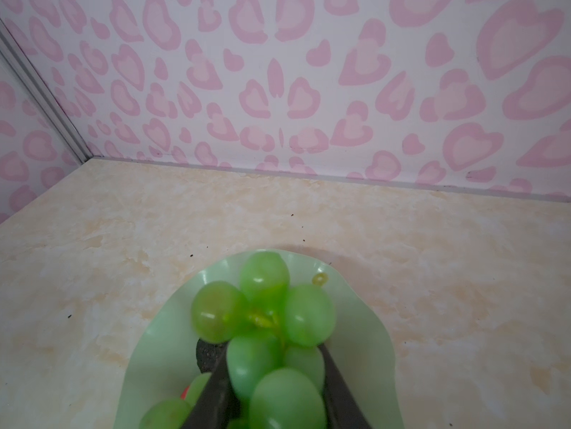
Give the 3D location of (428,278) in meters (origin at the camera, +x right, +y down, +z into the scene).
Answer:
(0.173, 0.073, 0.302)

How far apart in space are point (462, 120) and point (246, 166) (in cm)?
38.8

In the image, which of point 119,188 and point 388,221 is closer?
point 388,221

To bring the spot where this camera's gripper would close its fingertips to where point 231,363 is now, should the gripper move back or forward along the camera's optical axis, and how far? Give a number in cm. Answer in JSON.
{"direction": "back", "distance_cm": 1.8}

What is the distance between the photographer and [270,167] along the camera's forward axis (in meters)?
0.517

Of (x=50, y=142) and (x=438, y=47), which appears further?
(x=50, y=142)

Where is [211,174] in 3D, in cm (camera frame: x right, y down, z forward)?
(-16.0, -8.0, 50.7)

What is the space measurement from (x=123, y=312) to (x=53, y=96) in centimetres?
59.9

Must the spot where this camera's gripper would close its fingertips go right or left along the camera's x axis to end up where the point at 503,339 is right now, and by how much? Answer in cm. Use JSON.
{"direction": "right", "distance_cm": 22.3}

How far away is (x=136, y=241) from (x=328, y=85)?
0.396 meters

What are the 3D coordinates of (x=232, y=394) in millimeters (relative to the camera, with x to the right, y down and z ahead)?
(-16, 51, 72)

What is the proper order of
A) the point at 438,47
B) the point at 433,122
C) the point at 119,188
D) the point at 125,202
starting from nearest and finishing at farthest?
1. the point at 438,47
2. the point at 433,122
3. the point at 125,202
4. the point at 119,188

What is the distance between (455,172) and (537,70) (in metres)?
0.147

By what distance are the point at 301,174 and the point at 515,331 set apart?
0.363 metres

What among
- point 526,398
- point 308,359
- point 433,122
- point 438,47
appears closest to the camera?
point 308,359

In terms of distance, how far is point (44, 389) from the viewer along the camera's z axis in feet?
0.827

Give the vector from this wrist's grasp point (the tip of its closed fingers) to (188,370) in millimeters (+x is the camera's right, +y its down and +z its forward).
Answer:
(-91, 96, 142)

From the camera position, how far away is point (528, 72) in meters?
0.312

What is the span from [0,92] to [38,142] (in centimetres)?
11.0

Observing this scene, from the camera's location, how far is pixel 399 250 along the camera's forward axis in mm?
333

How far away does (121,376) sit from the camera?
256 millimetres

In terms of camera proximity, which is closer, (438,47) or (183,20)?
(438,47)

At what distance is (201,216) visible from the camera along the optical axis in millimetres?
420

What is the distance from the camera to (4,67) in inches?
19.72

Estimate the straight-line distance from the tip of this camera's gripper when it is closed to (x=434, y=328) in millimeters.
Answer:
242

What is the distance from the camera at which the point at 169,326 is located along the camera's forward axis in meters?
0.235

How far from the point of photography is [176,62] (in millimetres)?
428
